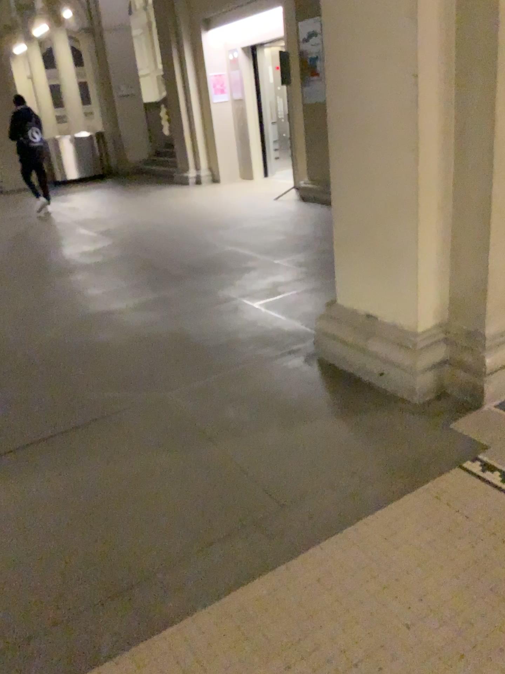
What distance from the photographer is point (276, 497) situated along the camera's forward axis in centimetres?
197

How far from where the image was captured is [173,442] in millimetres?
2377

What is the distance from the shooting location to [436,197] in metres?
2.27

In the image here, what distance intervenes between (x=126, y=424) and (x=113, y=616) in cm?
107

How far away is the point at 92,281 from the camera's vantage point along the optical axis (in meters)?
4.81

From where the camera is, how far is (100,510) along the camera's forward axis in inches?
79.1

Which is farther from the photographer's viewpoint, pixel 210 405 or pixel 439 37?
pixel 210 405

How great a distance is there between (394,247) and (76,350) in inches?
79.7

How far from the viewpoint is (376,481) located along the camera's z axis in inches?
78.1

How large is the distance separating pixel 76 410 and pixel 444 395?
5.60ft

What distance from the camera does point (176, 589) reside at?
163 centimetres

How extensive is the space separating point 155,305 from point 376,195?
2.10 m

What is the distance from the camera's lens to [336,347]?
2.80m

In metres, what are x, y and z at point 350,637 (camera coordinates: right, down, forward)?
(0.25, 0.77, 1.42)

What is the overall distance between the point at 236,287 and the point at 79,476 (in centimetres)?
229

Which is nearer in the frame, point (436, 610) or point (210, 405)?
point (436, 610)

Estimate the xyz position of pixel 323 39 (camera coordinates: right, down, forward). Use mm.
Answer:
(315, -1266, 2467)

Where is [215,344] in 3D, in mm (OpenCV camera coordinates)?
(-207, 89, 3283)

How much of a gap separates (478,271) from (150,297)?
257cm

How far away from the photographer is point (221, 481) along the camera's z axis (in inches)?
82.5

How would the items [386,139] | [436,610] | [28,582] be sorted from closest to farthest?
1. [436,610]
2. [28,582]
3. [386,139]

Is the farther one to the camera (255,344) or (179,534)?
(255,344)

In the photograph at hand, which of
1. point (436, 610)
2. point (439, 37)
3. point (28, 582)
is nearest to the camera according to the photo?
point (436, 610)
